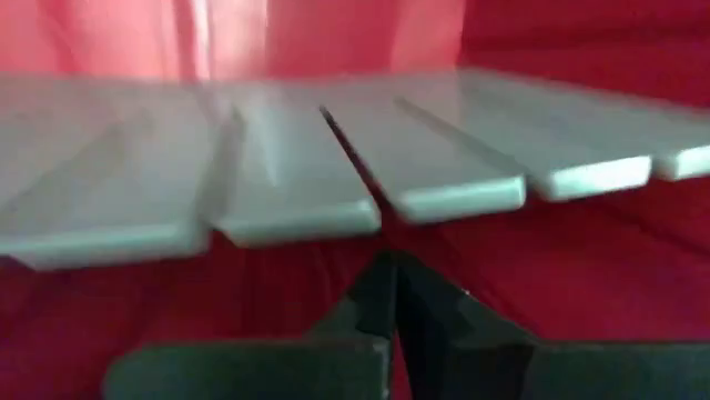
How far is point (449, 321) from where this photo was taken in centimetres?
6.3

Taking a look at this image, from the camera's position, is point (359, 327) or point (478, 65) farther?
point (478, 65)

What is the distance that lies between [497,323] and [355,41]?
203 mm

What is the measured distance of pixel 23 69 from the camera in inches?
7.64

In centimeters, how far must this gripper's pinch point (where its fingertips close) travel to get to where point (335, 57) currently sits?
16.1

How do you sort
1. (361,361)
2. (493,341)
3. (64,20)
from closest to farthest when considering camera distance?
1. (361,361)
2. (493,341)
3. (64,20)

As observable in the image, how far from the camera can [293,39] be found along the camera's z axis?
0.216 meters

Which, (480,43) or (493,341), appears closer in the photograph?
(493,341)

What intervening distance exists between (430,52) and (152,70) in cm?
17.0

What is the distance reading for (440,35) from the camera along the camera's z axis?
22.9cm

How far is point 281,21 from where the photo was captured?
0.211 metres

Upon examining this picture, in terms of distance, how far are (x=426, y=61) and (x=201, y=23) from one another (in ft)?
0.452

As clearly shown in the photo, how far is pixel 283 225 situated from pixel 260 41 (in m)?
0.160

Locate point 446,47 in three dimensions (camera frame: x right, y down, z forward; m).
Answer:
(0.055, -0.100, 0.233)

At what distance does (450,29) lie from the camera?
229 millimetres

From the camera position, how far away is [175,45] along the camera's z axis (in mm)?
204

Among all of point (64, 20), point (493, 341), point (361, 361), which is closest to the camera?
point (361, 361)

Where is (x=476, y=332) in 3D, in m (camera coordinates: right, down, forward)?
(0.019, 0.022, 0.059)

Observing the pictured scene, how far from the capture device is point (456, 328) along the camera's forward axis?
0.199 ft

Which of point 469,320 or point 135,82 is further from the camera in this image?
point 135,82

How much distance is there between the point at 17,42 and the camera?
0.619 feet

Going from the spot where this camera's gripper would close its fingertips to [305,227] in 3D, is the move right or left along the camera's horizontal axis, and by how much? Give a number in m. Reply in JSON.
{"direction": "left", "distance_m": 0.026}

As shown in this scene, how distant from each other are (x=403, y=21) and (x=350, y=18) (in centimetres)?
3.4

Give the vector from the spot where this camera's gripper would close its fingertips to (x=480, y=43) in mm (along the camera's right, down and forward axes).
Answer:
(63, -115, 112)

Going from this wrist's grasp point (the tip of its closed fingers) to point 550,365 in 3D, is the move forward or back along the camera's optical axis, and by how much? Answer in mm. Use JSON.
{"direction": "back", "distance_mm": 74}

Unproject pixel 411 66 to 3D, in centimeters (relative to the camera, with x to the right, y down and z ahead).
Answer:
(3.2, -8.7, 23.3)

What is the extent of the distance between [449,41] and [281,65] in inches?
4.30
